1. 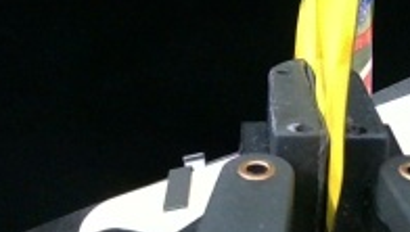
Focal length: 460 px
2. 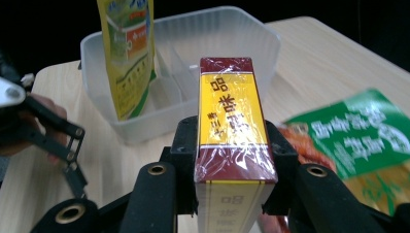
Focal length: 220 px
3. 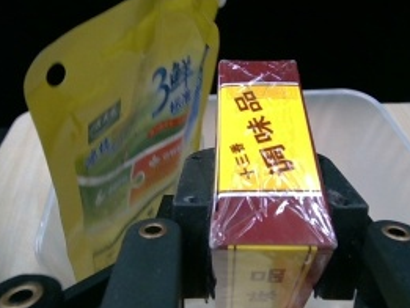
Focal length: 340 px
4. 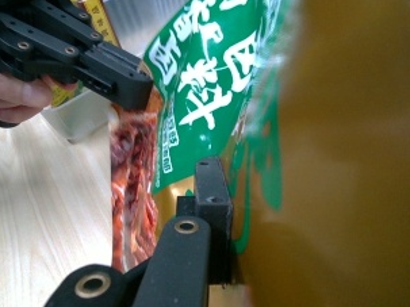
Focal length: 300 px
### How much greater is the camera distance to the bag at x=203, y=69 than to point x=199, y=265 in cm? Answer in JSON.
{"estimate_cm": 8.0}

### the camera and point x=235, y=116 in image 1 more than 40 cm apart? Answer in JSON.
{"estimate": true}

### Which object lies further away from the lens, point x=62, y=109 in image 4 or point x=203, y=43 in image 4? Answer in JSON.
{"estimate": "point x=62, y=109 in image 4"}

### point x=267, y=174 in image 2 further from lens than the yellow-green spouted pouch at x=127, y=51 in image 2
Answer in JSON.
{"estimate": false}

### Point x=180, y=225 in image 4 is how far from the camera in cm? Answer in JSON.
{"estimate_cm": 6.9}

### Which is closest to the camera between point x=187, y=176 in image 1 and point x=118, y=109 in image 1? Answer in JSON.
{"estimate": "point x=187, y=176 in image 1"}

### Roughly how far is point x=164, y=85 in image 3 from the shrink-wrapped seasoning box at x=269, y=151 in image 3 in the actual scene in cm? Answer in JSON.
{"estimate_cm": 9.6}

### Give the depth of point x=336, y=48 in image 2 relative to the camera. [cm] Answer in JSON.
{"estimate_cm": 44.1}

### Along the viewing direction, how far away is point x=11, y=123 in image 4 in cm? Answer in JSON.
{"estimate_cm": 22.1}

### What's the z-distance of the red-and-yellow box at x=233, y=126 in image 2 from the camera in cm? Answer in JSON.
{"estimate_cm": 7.5}

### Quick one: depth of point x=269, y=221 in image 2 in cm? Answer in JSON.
{"estimate_cm": 21.2}

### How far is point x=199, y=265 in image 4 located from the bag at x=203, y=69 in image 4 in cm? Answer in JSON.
{"estimate_cm": 10.0}

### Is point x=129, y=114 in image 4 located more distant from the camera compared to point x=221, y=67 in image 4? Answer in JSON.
{"estimate": true}

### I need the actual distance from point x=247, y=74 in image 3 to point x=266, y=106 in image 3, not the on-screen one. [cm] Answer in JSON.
{"estimate_cm": 1.3}

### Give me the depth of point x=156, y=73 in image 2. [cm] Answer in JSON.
{"estimate_cm": 37.6}

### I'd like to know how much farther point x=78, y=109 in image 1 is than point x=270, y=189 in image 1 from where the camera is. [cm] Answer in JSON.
{"estimate_cm": 88.8}

